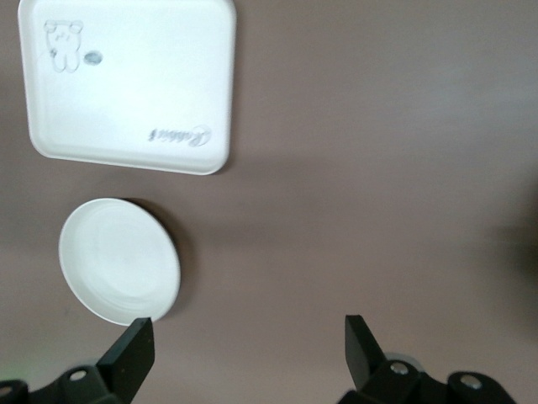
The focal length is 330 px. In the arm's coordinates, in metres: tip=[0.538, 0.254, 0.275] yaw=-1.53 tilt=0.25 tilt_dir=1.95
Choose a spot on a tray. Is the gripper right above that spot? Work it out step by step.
Tray: at (126, 85)
Where the gripper would land: (309, 209)
Error right in the picture ≈ -0.242 m
Error up in the picture ≈ 0.161 m
Picture right, in the arm's axes = (cos(yaw), sin(yaw)) = (cos(-1.53), sin(-1.53)) = (0.041, -0.999)
Picture up, in the arm's axes = (-sin(yaw), cos(yaw)) = (0.999, 0.041)
Move = error right × picture right + error up × picture up = -0.242 × (0.041, -0.999) + 0.161 × (0.999, 0.041) = (0.151, 0.248) m
New position = tip + move = (0.538, 0.254) + (0.151, 0.248) = (0.689, 0.502) m
Distance to move = √(0.151² + 0.248²) = 0.290 m
Lined up (within 0.02 m)? 0.290 ≥ 0.02, so no
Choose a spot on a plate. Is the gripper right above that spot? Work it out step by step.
Plate: at (118, 262)
Where the gripper would land: (309, 209)
Error right in the picture ≈ -0.292 m
Error up in the picture ≈ -0.093 m
Picture right, in the arm's axes = (cos(yaw), sin(yaw)) = (cos(-1.53), sin(-1.53)) = (0.041, -0.999)
Picture up, in the arm's axes = (-sin(yaw), cos(yaw)) = (0.999, 0.041)
Move = error right × picture right + error up × picture up = -0.292 × (0.041, -0.999) + (-0.093) × (0.999, 0.041) = (-0.105, 0.288) m
New position = tip + move = (0.538, 0.254) + (-0.105, 0.288) = (0.433, 0.542) m
Distance to move = √((-0.105)² + 0.288²) = 0.307 m
Lined up (within 0.02 m)? 0.307 ≥ 0.02, so no
